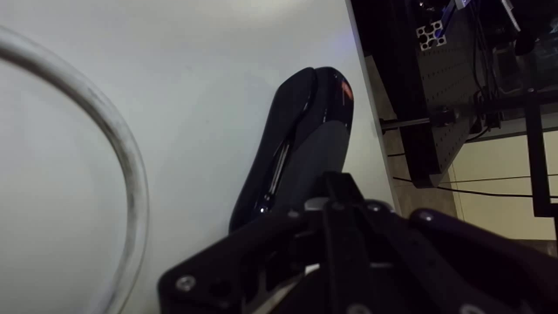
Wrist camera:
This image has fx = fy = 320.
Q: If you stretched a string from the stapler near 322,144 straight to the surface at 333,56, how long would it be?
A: 0.147 meters
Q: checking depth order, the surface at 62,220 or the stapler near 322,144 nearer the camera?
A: the surface at 62,220
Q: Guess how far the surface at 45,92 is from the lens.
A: 0.120 meters
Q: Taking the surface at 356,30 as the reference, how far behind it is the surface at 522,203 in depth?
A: 2.490 meters
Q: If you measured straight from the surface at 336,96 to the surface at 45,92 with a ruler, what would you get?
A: 0.146 meters
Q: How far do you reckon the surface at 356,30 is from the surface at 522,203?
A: 3.275 meters
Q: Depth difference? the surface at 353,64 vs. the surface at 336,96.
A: 0.131 meters
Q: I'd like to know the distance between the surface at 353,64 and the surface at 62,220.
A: 0.288 meters
